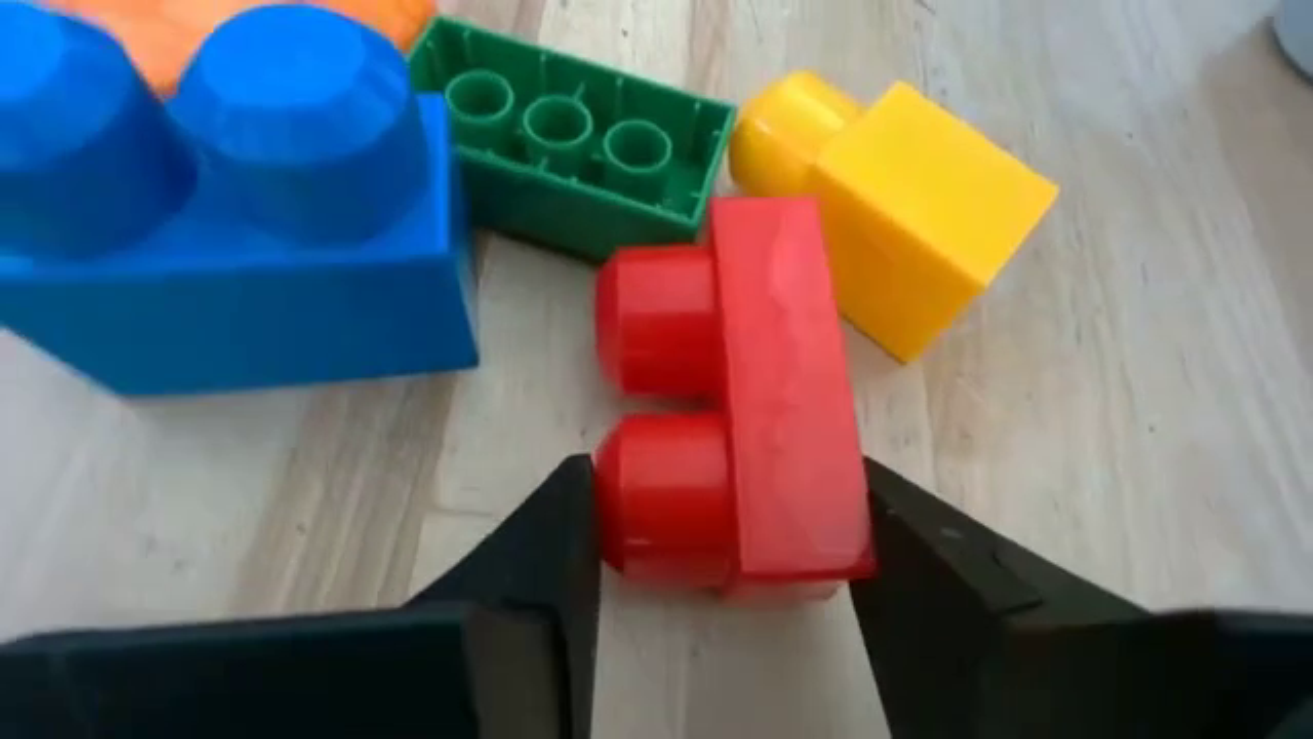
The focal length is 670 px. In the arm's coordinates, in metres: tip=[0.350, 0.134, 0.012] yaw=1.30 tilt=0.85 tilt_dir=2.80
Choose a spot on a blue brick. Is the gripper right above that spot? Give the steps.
Blue brick: at (226, 206)
Spot straight below the gripper: (727, 488)
Error right in the image ≈ -0.073 m
Error up in the image ≈ 0.027 m
Image right, in the arm's axes = (cos(yaw), sin(yaw)) = (cos(1.30), sin(1.30)) = (0.267, 0.964)
Image up, in the arm's axes = (-sin(yaw), cos(yaw)) = (-0.964, 0.267)
Move = error right × image right + error up × image up = -0.073 × (0.267, 0.964) + 0.027 × (-0.964, 0.267) = (-0.046, -0.063) m
Goal = tip + move = (0.350, 0.134) + (-0.046, -0.063) = (0.304, 0.071) m
Length of the move = √((-0.046)² + (-0.063)²) = 0.078 m
Lined up (within 0.02 m)? 0.078 ≥ 0.02, so no
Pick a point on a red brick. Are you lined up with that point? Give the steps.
Red brick: at (731, 391)
Spot straight below the gripper: (727, 488)
Error right in the image ≈ -0.002 m
Error up in the image ≈ 0.008 m
Image right, in the arm's axes = (cos(yaw), sin(yaw)) = (cos(1.30), sin(1.30)) = (0.267, 0.964)
Image up, in the arm's axes = (-sin(yaw), cos(yaw)) = (-0.964, 0.267)
Move = error right × image right + error up × image up = -0.002 × (0.267, 0.964) + 0.008 × (-0.964, 0.267) = (-0.008, 0.000) m
Goal = tip + move = (0.350, 0.134) + (-0.008, 0.000) = (0.342, 0.134) m
Length of the move = √((-0.008)² + 0.000²) = 0.008 m
Lined up (within 0.02 m)? 0.008 < 0.02, so yes
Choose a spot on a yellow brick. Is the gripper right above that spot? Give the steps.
Yellow brick: at (901, 185)
Spot straight below the gripper: (727, 488)
Error right in the image ≈ 0.029 m
Error up in the image ≈ 0.049 m
Image right, in the arm's axes = (cos(yaw), sin(yaw)) = (cos(1.30), sin(1.30)) = (0.267, 0.964)
Image up, in the arm's axes = (-sin(yaw), cos(yaw)) = (-0.964, 0.267)
Move = error right × image right + error up × image up = 0.029 × (0.267, 0.964) + 0.049 × (-0.964, 0.267) = (-0.039, 0.041) m
Goal = tip + move = (0.350, 0.134) + (-0.039, 0.041) = (0.311, 0.175) m
Length of the move = √((-0.039)² + 0.041²) = 0.057 m
Lined up (within 0.02 m)? 0.057 ≥ 0.02, so no
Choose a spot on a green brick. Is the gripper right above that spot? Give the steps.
Green brick: at (565, 134)
Spot straight below the gripper: (727, 488)
Error right in the image ≈ -0.031 m
Error up in the image ≈ 0.066 m
Image right, in the arm's axes = (cos(yaw), sin(yaw)) = (cos(1.30), sin(1.30)) = (0.267, 0.964)
Image up, in the arm's axes = (-sin(yaw), cos(yaw)) = (-0.964, 0.267)
Move = error right × image right + error up × image up = -0.031 × (0.267, 0.964) + 0.066 × (-0.964, 0.267) = (-0.072, -0.012) m
Goal = tip + move = (0.350, 0.134) + (-0.072, -0.012) = (0.278, 0.122) m
Length of the move = √((-0.072)² + (-0.012)²) = 0.073 m
Lined up (within 0.02 m)? 0.073 ≥ 0.02, so no
